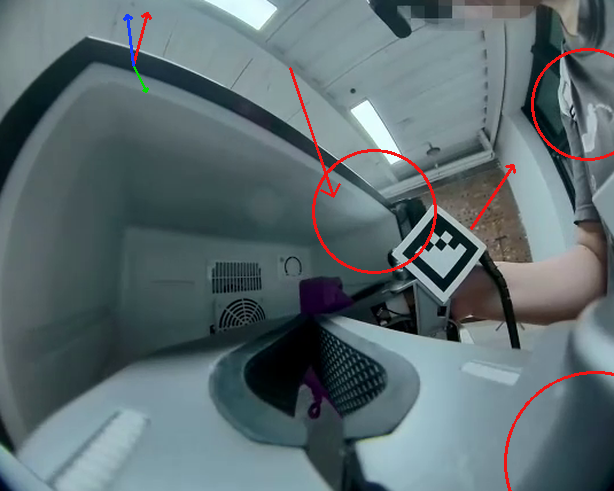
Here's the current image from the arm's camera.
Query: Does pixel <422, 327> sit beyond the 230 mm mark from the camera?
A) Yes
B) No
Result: B
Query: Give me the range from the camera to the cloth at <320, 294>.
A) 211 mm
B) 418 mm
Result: A
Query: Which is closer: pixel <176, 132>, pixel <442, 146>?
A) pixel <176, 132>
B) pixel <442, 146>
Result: A
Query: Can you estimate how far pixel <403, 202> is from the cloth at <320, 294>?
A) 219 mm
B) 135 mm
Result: A
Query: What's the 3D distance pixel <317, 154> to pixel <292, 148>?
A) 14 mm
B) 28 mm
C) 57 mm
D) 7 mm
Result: B
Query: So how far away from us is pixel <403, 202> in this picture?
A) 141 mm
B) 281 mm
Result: B
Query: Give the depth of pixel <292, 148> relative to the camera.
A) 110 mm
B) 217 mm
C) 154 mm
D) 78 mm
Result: A
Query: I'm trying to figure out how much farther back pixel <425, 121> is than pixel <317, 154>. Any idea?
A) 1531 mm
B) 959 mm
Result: A
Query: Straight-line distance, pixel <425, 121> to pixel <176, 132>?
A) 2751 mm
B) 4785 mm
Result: A
